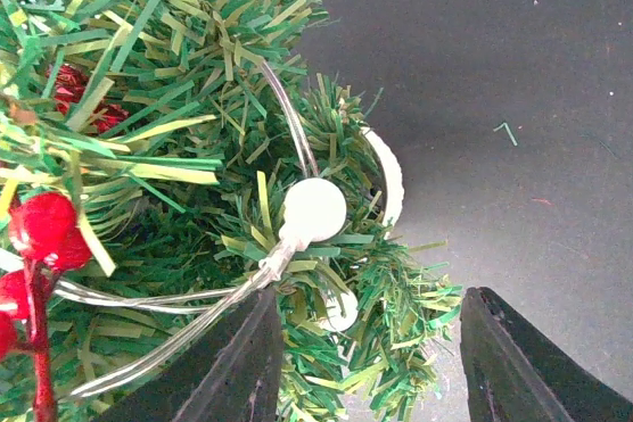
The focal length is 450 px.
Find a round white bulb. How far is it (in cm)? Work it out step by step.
Pixel: (313, 200)
Endpoints: (314, 178), (314, 241)
Size in pixels = 241 − 178 = 63 px
Physical size ≈ 1.5 cm
Distance = focal length × physical size / size in pixels = 450 × 1.5 / 63 = 10.7 cm
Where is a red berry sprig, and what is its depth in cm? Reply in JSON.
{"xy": [46, 234], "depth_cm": 6.3}
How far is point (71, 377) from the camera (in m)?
0.089
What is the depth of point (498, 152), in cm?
29.6
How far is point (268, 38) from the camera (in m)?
0.111
